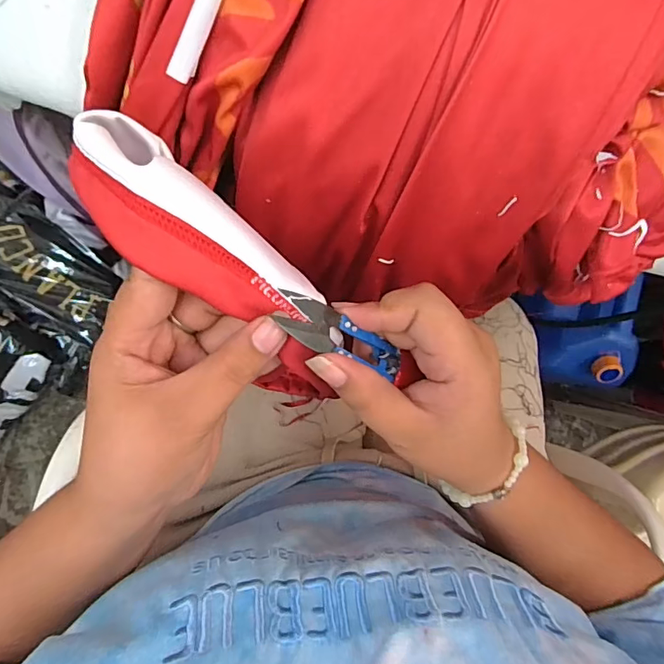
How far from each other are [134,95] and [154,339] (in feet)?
0.478

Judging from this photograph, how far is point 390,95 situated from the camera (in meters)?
0.233

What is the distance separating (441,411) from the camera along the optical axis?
0.224 meters

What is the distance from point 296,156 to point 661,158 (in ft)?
0.747

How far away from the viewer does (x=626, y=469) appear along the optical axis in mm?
633

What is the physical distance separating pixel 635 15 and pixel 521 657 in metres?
0.284

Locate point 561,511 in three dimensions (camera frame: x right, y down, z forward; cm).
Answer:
(13.7, 10.7, 28.9)

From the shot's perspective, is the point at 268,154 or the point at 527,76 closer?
the point at 527,76

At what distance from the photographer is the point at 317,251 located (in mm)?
300

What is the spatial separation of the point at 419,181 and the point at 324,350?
4.10 inches

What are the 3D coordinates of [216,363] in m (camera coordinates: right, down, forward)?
(-0.049, 0.014, 0.207)

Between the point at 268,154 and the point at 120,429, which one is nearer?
the point at 120,429

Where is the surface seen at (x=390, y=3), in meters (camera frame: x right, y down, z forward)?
(0.026, -0.148, 0.218)

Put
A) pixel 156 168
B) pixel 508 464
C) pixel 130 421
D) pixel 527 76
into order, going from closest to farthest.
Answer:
1. pixel 156 168
2. pixel 130 421
3. pixel 527 76
4. pixel 508 464

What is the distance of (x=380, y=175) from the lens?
0.252m

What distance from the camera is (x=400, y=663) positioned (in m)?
0.204

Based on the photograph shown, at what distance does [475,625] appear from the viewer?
214mm

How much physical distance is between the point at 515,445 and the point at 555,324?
0.531 meters

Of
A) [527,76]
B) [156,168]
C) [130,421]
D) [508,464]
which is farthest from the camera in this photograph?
[508,464]

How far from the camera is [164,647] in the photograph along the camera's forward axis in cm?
20.5

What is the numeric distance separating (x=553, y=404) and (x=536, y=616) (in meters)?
0.977

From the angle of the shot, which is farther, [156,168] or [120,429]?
[120,429]

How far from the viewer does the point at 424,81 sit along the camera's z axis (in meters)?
0.224
